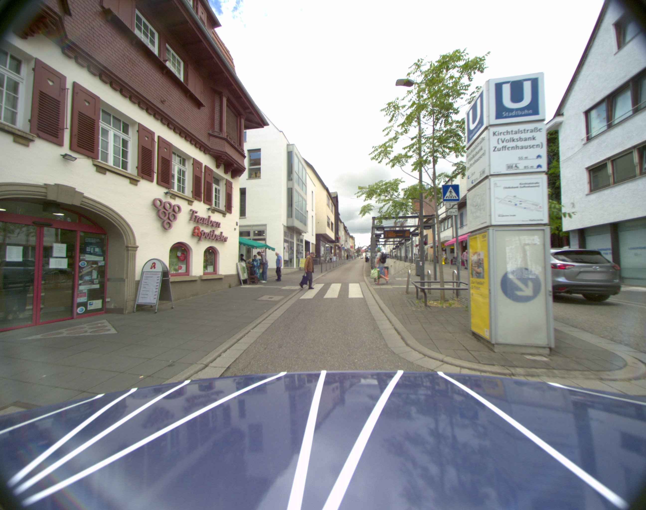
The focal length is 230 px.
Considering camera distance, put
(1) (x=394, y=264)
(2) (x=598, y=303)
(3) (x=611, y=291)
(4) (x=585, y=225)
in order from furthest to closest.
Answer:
(1) (x=394, y=264) > (4) (x=585, y=225) > (2) (x=598, y=303) > (3) (x=611, y=291)

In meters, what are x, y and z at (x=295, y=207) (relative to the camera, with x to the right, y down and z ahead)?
(-2.32, -4.11, 18.49)

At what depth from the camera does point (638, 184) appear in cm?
839

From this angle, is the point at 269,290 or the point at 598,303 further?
the point at 269,290

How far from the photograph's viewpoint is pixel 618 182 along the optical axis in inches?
357

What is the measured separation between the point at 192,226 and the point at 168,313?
336cm

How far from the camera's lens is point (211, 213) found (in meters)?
9.18

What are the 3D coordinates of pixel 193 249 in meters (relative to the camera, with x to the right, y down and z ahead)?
(-5.03, -0.29, 8.73)

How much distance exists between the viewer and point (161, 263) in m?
7.12

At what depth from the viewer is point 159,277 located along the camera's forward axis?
6.06 metres

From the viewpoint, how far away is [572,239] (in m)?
11.5

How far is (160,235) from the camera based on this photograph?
279 inches

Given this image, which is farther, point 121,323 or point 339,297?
point 339,297

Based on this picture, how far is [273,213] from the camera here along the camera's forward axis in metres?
17.3

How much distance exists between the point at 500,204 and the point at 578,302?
6.70 meters

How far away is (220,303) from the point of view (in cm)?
790

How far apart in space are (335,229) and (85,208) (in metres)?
36.6

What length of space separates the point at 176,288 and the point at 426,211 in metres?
41.5

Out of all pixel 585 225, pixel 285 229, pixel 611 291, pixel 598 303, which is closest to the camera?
pixel 611 291

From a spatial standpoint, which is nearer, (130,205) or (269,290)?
(130,205)

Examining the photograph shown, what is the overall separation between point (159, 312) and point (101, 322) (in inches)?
48.5

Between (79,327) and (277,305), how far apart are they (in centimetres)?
476

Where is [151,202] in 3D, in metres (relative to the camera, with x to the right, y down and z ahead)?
(-5.13, -1.62, 6.74)
